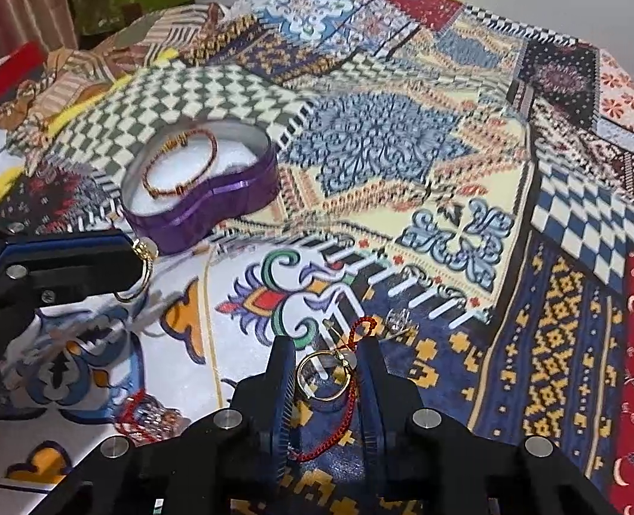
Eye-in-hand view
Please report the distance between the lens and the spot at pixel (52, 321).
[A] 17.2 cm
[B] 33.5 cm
A
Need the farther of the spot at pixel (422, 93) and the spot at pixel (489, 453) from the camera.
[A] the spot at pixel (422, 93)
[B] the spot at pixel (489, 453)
A
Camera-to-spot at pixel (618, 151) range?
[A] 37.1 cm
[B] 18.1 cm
A
